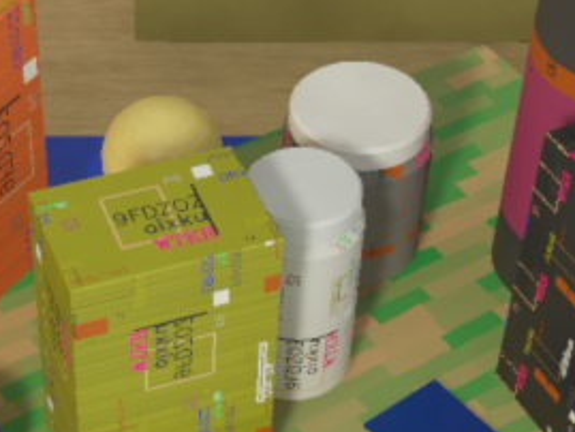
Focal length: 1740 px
### Is the distance from the camera to the spot at pixel x=63, y=63 smaller than the distance from the camera to the spot at pixel x=56, y=210?
No.

### Is the distance from the camera to the spot at pixel x=458, y=41 smaller than the distance from the camera to the jar near x=377, y=144?
No.

### Is the distance from the camera to the spot at pixel x=82, y=122 smaller than the distance from the camera to the spot at pixel x=556, y=58?
No.

